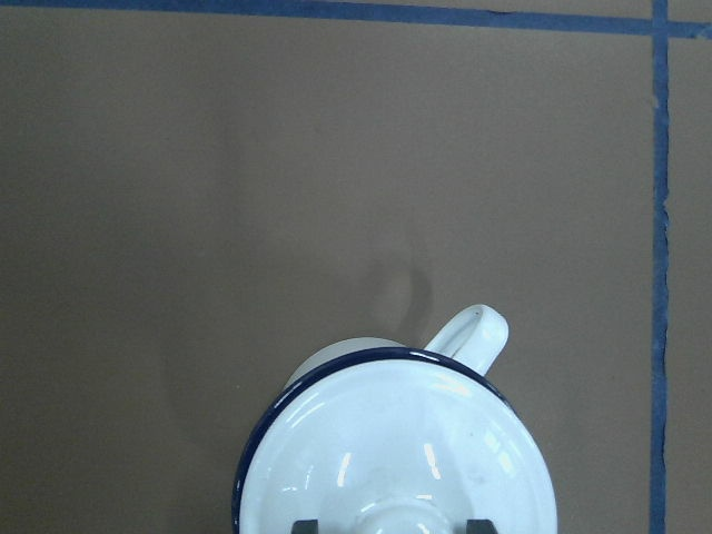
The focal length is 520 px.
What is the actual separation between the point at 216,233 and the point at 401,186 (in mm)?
104

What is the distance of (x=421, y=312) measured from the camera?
0.287 m

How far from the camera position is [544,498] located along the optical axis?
17.6 cm

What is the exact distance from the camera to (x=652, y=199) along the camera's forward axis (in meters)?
0.296

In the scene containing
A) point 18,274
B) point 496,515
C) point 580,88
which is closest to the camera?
point 496,515

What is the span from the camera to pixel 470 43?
29.0 centimetres

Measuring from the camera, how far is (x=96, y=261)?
0.275 meters

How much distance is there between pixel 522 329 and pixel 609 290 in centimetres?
5.5

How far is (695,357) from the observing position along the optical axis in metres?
0.296

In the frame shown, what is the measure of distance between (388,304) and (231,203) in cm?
10.2

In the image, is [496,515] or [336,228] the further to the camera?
[336,228]

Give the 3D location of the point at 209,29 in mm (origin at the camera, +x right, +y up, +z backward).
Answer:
(-80, 130, -281)

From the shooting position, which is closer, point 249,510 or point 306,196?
point 249,510

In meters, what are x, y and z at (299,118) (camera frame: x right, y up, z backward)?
(-0.031, 0.083, -0.283)

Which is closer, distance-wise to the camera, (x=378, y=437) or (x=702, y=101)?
(x=378, y=437)

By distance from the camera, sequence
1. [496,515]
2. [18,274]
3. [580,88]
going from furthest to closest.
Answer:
[580,88]
[18,274]
[496,515]

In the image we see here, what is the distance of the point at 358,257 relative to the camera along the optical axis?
285 millimetres

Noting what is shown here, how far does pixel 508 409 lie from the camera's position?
17.7cm

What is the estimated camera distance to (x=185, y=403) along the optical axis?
0.277 m

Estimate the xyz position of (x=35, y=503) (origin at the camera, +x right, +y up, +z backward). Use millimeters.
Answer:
(-170, -124, -271)

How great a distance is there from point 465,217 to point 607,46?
13.0cm

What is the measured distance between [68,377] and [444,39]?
0.903ft

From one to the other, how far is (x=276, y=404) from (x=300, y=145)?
154 millimetres
